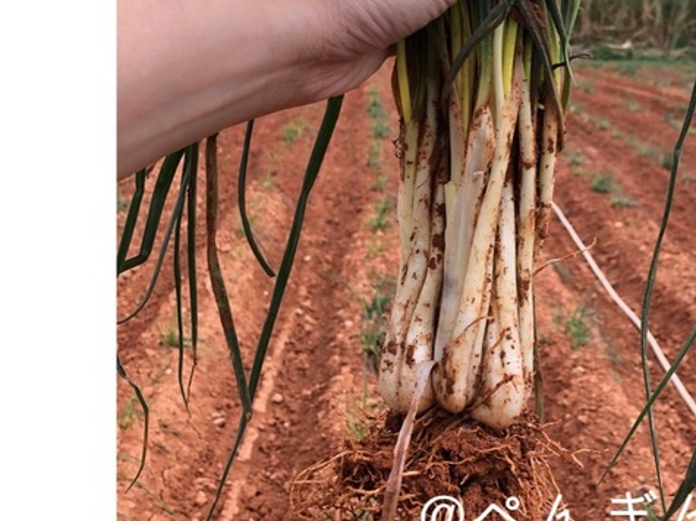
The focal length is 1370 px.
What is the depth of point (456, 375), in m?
0.71
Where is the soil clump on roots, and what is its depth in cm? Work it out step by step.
Location: (437, 505)
Endpoints: (290, 493), (548, 511)
Apparent span = √((548 − 290)² + (511 − 493)²) = 259 px
Physical span ≈ 14.0 cm
Distance from the camera = focal length × physical span / apparent span = 1370 × 14.0 / 259 = 74.1 cm
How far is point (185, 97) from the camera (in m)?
0.63
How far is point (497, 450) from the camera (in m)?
0.72
